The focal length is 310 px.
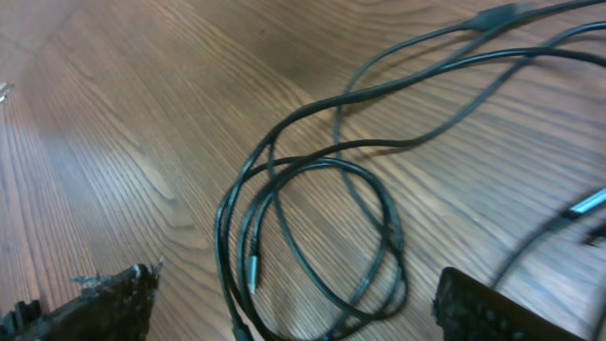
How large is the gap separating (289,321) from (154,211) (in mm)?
180

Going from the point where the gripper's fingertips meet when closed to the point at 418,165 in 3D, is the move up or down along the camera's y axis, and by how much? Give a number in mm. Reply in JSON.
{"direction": "up", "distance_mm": 37}

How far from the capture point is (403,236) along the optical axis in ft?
0.697

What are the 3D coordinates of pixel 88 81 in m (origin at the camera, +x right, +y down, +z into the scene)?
(-0.308, -0.126, 0.443)

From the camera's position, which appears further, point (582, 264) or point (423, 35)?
point (423, 35)

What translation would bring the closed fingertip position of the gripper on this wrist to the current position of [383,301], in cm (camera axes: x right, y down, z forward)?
(5.6, 5.5, 11.1)

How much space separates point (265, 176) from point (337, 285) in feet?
0.357

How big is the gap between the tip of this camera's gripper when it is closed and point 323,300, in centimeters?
14.2

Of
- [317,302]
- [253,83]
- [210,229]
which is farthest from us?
[253,83]

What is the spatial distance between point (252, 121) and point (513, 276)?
235 millimetres

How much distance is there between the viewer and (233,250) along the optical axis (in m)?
0.264

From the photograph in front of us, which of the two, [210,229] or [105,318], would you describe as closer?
[105,318]

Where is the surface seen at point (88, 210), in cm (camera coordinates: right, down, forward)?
(-25.0, 5.0, 35.9)

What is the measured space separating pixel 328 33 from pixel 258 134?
116mm

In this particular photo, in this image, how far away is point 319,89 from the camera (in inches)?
10.84

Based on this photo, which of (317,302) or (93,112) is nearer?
(317,302)

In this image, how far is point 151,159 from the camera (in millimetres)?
340

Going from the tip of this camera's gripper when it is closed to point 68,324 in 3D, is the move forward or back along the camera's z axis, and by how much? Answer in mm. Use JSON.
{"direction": "back", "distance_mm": 34}

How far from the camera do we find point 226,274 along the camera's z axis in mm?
204

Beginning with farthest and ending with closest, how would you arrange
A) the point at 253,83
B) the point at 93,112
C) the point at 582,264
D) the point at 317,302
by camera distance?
the point at 93,112 → the point at 253,83 → the point at 317,302 → the point at 582,264

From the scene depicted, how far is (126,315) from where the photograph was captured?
80 mm

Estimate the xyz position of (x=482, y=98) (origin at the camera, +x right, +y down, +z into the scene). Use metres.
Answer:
(0.130, -0.050, 0.217)

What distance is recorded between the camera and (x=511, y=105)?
8.22 inches

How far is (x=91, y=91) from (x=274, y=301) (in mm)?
399

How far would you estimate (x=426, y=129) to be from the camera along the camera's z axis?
0.227 metres

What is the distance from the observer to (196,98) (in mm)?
337

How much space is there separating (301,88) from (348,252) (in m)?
0.151
